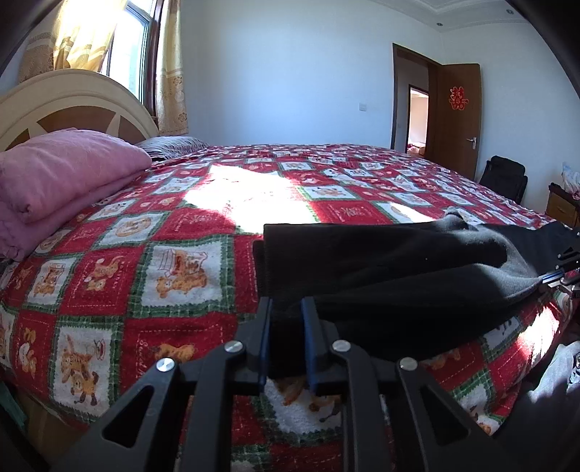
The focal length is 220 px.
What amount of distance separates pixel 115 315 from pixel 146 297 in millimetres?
33

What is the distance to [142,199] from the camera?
13.18 inches

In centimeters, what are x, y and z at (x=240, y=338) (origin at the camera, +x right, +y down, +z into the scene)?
(-1.8, 3.8, 8.6)

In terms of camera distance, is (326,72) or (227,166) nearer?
(227,166)

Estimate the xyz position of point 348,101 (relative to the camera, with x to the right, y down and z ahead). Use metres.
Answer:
(0.739, -1.659, 2.037)

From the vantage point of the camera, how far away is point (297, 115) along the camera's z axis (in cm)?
208.1

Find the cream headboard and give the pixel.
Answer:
(54, 94)

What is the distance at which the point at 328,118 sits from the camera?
6.984ft

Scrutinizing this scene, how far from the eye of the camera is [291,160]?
0.640 meters

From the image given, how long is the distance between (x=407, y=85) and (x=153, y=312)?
17.376 feet

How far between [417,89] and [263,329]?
5.437 metres

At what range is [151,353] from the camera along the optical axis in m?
0.120

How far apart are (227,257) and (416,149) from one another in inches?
205.89

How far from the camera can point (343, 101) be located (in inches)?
80.18

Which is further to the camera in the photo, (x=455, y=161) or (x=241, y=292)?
(x=455, y=161)

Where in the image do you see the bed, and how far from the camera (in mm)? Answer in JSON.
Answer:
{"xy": [181, 254], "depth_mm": 189}

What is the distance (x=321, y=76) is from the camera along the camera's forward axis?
6.124 ft

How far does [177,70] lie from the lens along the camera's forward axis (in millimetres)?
1211

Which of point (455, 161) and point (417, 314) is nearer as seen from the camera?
point (417, 314)
